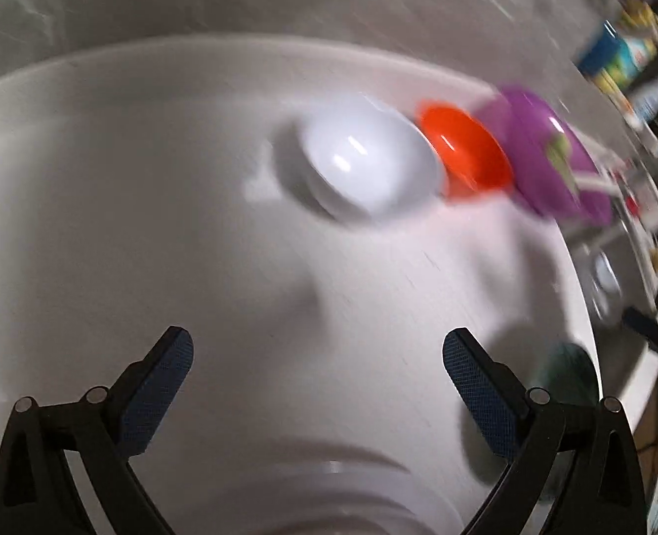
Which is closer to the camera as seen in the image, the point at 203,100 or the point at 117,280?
the point at 117,280

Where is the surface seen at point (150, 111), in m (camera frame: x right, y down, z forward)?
(-0.141, -0.122, 0.187)

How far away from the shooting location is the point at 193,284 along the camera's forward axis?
155 millimetres

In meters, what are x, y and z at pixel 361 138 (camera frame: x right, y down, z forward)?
(0.027, -0.104, 0.232)

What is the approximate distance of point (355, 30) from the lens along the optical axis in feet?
0.757

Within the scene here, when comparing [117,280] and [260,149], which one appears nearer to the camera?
[117,280]

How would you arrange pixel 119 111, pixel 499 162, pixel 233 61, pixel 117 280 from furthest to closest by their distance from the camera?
pixel 499 162 → pixel 233 61 → pixel 119 111 → pixel 117 280

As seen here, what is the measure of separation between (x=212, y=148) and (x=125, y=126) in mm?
77

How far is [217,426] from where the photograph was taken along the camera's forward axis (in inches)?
5.79

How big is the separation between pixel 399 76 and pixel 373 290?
241 millimetres

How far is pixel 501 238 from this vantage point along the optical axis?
291 mm

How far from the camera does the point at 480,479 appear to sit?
18.5cm

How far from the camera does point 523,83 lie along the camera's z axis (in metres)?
0.323

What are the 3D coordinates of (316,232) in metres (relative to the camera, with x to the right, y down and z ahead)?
(-0.008, -0.024, 0.206)

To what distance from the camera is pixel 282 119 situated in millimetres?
223

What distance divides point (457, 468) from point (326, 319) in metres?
0.163

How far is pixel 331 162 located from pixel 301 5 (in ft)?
0.509

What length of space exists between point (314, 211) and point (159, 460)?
19.0 centimetres

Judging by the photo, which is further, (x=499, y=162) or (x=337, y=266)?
(x=499, y=162)

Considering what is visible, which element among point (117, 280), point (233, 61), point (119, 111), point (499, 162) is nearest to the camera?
point (117, 280)

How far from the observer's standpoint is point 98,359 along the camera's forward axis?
0.400ft

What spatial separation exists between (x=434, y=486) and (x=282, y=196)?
0.240 meters

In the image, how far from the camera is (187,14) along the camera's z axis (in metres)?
0.170
